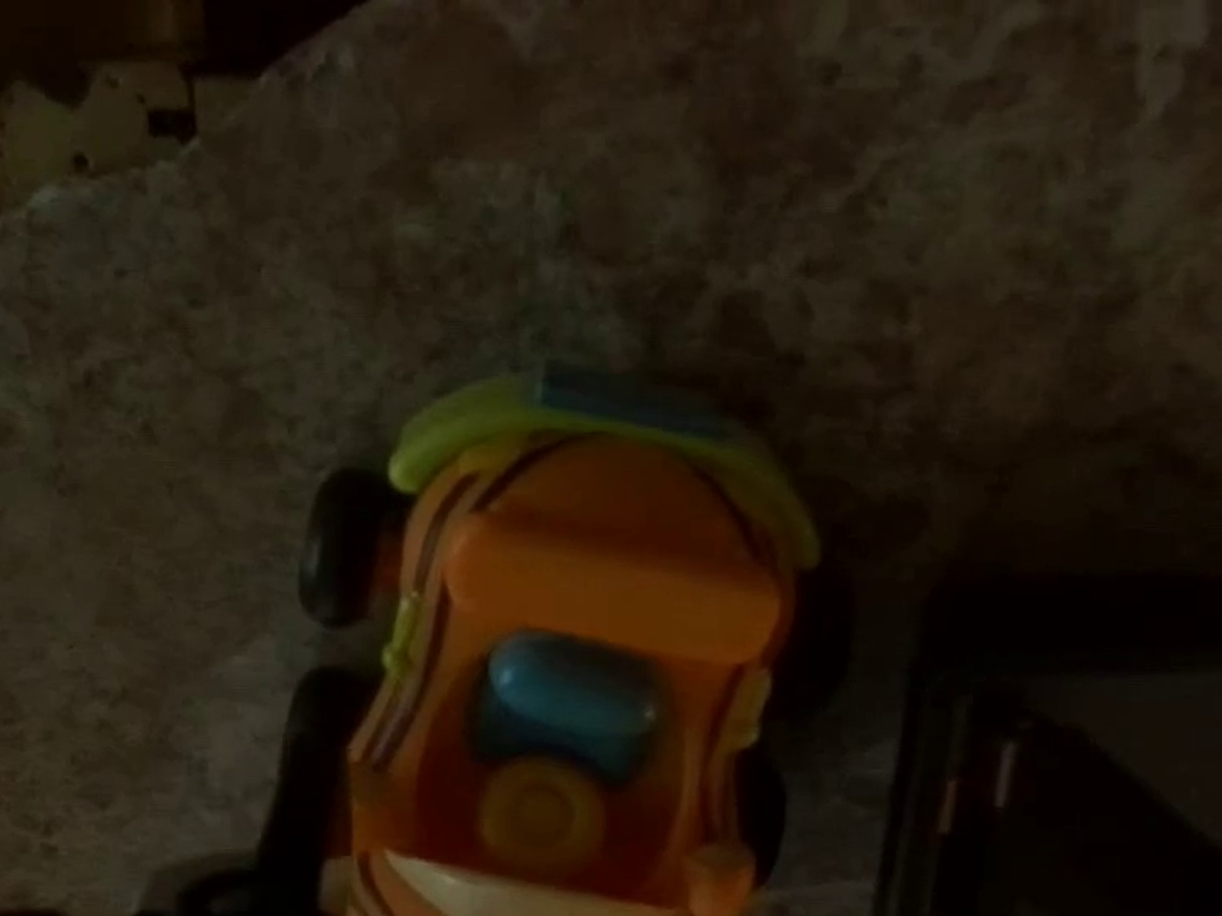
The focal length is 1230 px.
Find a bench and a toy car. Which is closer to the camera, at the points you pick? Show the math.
Bench: at (129, 500), depth ≈ 24.2 cm
Toy car: at (570, 702), depth ≈ 18.5 cm
Depths: 18.5 < 24.2
Closer to the camera: toy car
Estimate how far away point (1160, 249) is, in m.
0.202
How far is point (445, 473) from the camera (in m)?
0.189
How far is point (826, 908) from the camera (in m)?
0.270
